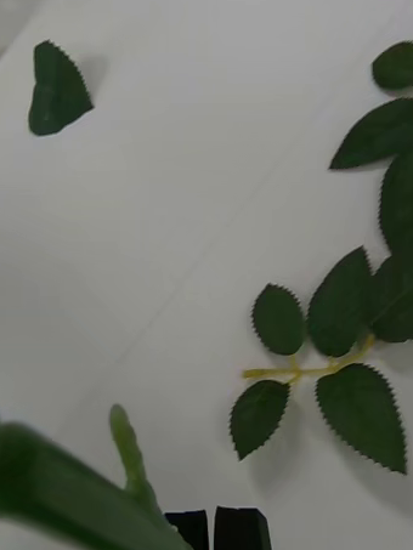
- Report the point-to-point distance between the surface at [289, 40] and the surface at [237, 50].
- 45 millimetres
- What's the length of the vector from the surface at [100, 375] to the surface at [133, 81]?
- 274 millimetres
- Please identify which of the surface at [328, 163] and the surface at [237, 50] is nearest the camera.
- the surface at [328, 163]
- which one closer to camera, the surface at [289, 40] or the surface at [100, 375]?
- the surface at [100, 375]
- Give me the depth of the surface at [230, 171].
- 331 millimetres
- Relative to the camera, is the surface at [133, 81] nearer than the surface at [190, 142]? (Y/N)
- N
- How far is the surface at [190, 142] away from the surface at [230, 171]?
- 53 millimetres
